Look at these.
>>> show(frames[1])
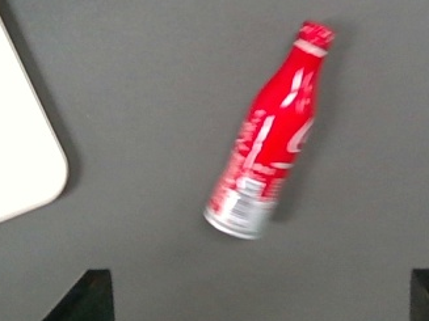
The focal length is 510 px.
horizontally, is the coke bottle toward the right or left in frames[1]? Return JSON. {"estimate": "right"}
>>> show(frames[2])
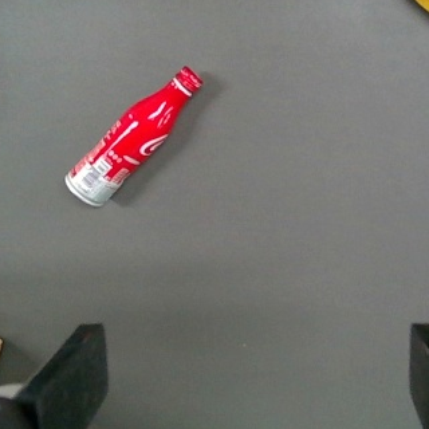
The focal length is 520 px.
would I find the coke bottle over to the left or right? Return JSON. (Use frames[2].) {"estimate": "left"}
